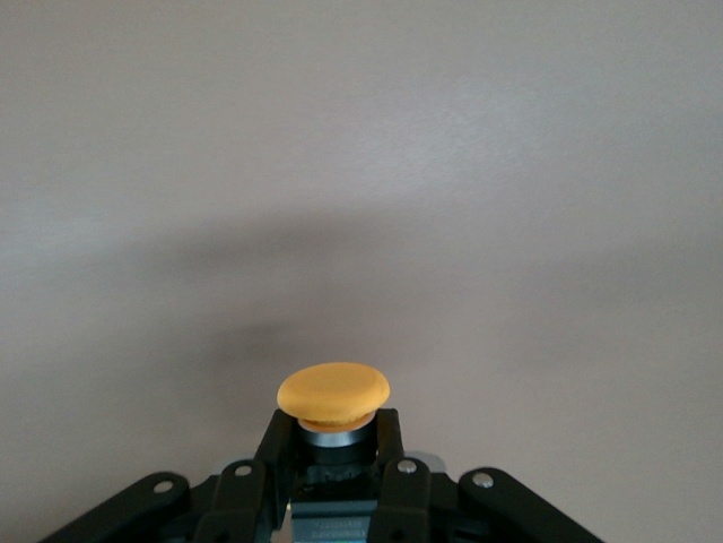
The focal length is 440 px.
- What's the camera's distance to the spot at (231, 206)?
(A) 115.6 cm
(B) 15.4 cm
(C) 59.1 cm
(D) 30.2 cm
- (D) 30.2 cm
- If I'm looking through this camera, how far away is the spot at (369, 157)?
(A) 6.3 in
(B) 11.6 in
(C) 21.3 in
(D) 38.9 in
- (B) 11.6 in
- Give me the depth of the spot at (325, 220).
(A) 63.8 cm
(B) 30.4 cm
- (B) 30.4 cm
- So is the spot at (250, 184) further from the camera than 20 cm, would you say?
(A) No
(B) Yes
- (B) Yes
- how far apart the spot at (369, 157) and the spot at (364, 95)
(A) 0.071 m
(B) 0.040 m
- (B) 0.040 m
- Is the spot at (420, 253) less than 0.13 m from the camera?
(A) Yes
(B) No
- (B) No
